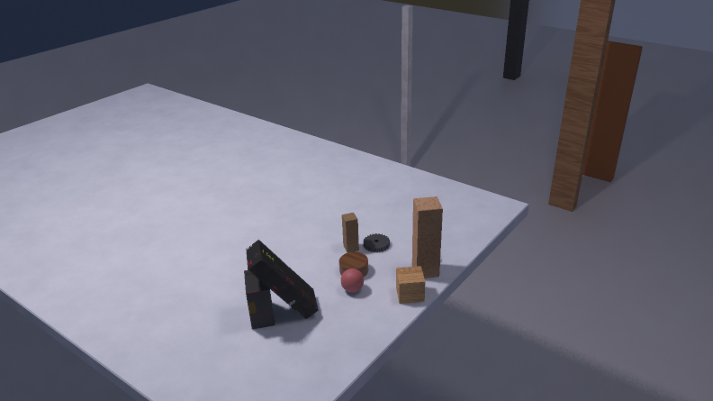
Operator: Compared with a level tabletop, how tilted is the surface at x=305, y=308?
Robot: 90 degrees.
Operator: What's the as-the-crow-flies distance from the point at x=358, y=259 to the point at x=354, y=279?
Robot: 7.1 cm.
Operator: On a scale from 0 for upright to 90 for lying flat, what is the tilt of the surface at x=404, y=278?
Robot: 88 degrees.
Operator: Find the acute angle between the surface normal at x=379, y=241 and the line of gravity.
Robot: 1 degree.
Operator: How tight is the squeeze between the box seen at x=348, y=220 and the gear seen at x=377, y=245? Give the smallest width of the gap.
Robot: 1.2 cm.
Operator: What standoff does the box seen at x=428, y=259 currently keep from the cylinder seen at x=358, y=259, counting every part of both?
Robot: 7.9 cm.
